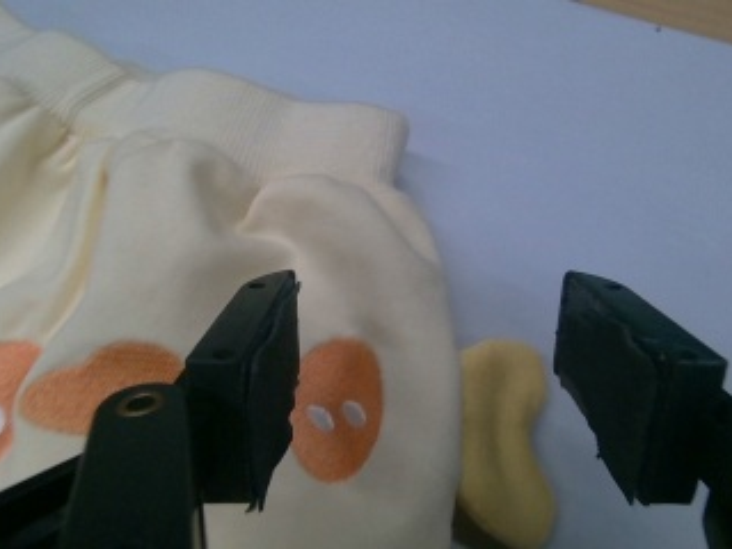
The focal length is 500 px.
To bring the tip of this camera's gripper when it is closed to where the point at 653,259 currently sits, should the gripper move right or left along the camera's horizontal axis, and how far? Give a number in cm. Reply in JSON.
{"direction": "right", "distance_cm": 7.5}

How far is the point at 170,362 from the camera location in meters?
0.093

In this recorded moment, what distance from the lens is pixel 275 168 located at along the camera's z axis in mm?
139

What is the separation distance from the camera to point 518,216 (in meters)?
0.158

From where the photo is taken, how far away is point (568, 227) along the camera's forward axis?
0.155 m

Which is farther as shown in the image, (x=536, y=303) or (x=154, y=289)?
(x=536, y=303)

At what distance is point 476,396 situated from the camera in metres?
0.116

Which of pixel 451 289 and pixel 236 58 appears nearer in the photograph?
pixel 451 289

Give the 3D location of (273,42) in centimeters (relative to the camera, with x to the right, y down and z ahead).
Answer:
(-3.8, -9.6, 20.6)

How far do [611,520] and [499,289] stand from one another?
0.064 m

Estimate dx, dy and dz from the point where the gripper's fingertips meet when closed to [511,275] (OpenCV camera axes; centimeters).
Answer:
(3.0, -0.6, 3.5)

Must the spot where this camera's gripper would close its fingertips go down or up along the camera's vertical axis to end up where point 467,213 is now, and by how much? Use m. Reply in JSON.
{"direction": "up", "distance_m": 0.026}

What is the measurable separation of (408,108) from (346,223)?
8.5cm

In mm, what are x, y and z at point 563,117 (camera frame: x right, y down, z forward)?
(74, -58, 181)

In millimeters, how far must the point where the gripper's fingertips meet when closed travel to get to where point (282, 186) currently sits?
47

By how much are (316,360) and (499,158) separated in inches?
4.23

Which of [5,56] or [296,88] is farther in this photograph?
[296,88]

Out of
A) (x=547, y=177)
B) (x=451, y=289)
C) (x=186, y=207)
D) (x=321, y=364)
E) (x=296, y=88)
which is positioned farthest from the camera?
(x=296, y=88)

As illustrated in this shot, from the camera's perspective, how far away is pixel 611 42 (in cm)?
20.5

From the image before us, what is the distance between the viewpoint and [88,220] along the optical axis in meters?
0.127

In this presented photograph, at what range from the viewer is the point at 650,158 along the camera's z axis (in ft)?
0.557

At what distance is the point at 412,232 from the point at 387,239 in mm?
23

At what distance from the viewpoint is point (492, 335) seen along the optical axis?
13.7 centimetres

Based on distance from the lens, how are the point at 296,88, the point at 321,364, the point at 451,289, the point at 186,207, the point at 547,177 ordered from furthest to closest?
the point at 296,88 > the point at 547,177 > the point at 451,289 > the point at 186,207 > the point at 321,364

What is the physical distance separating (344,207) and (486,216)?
56 millimetres

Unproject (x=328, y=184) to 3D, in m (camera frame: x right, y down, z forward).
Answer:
(-0.009, -0.023, 0.126)
